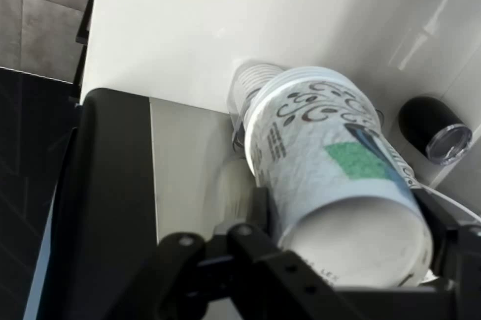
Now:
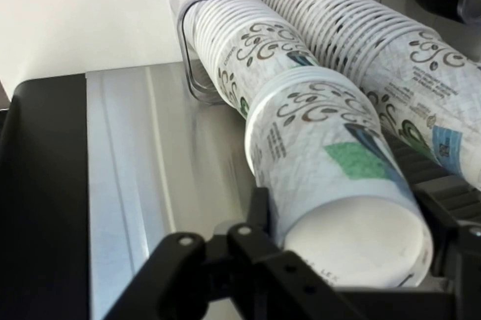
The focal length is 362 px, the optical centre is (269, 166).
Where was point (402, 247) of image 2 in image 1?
moved
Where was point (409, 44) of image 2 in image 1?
hidden
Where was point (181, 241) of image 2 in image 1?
on the gripper
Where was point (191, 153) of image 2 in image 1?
[225, 192]
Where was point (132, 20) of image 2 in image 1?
[201, 74]
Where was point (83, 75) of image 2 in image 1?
[147, 98]
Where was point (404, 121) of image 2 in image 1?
hidden
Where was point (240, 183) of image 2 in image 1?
hidden
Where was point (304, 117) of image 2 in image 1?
moved
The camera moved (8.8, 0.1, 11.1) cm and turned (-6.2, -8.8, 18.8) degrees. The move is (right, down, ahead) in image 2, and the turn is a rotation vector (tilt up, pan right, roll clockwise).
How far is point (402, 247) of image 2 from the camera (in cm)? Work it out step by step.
Match in image 1: it moved, so can't triangulate
Depth ~ 15.1 cm
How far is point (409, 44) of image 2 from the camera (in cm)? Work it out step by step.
Match in image 1: hidden, so can't triangulate
Depth ~ 26.8 cm
